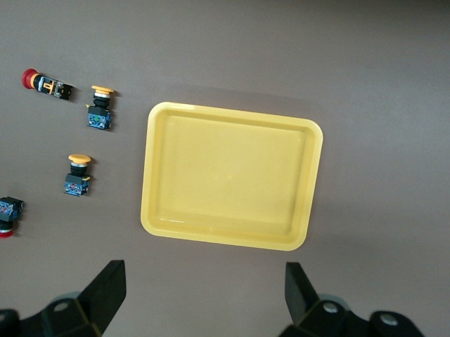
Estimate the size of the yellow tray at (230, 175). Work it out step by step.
Actual size ~ 33.2 cm
Edge pixels: (144, 166), (313, 187)
Apparent size = sqrt((313 - 144)**2 + (187 - 166)**2) = 170 px
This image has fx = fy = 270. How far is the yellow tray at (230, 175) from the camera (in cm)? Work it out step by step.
Distance from the camera = focal length * actual size / apparent size = 270 * 33.2 / 170 = 52.7 cm
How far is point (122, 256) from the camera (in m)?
0.584
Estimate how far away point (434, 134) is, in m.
0.537
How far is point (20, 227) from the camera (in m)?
0.575
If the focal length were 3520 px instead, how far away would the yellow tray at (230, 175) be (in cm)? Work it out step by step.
Distance from the camera = focal length * actual size / apparent size = 3520 * 33.2 / 170 = 687.4 cm
